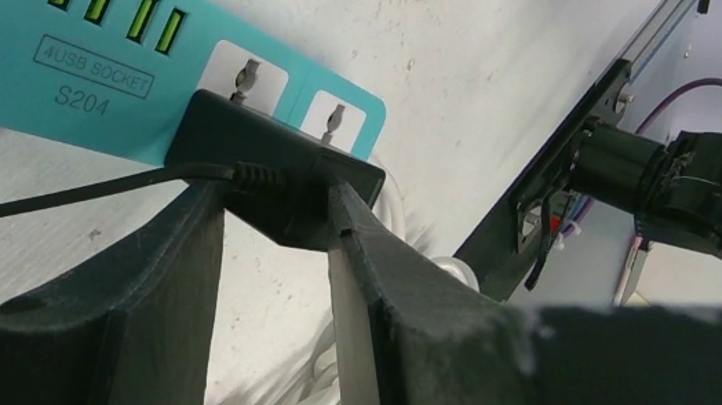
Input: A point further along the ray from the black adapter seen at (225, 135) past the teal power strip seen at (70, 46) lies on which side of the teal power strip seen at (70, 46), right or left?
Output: left
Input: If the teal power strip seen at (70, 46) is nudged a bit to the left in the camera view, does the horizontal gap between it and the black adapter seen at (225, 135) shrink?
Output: no
